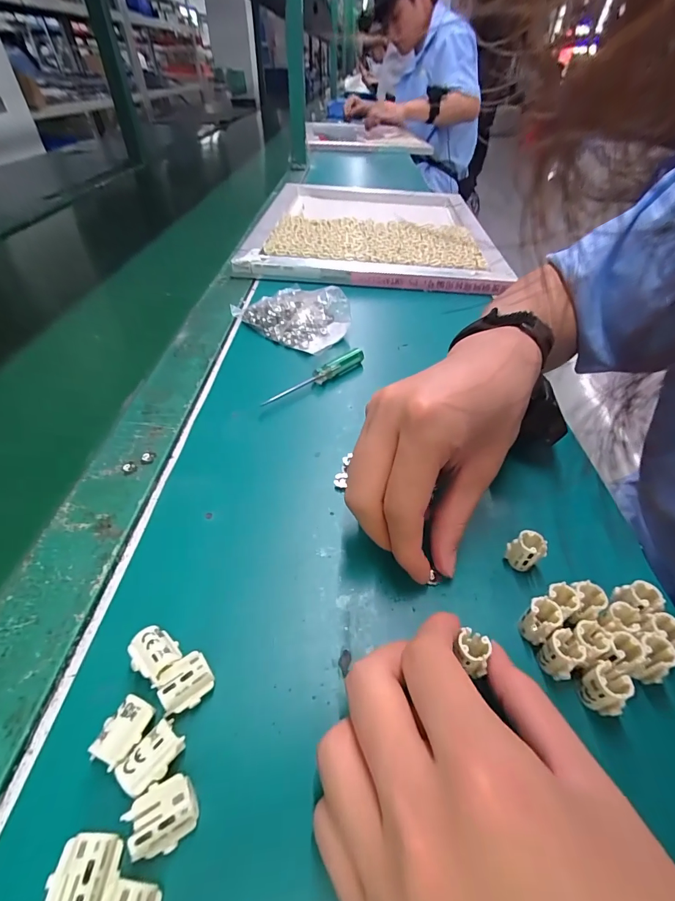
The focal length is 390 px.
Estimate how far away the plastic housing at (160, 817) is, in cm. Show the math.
Edges: (122, 820), (197, 797)
Actual span across the view: about 2.8 cm
Span in the image = sqrt((197 - 122)^2 + (820 - 797)^2) = 78 px
Depth = focal length * actual span / span in the image = 390 * 2.8 / 78 = 14.0 cm
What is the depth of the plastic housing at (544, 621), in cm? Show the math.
Edges: (521, 636), (558, 604)
Actual span across the view: about 2.4 cm
Span in the image = sqrt((558 - 521)^2 + (636 - 604)^2) = 49 px
Depth = focal length * actual span / span in the image = 390 * 2.4 / 49 = 19.1 cm
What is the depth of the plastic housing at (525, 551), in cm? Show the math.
Edges: (509, 565), (542, 535)
Actual span across the view: about 2.6 cm
Span in the image = sqrt((542 - 509)^2 + (565 - 535)^2) = 45 px
Depth = focal length * actual span / span in the image = 390 * 2.6 / 45 = 22.5 cm
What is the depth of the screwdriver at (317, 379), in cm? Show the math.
Edges: (262, 406), (363, 354)
Actual span across the view: about 10.1 cm
Span in the image = sqrt((363 - 262)^2 + (406 - 354)^2) = 114 px
Depth = focal length * actual span / span in the image = 390 * 10.1 / 114 = 34.6 cm
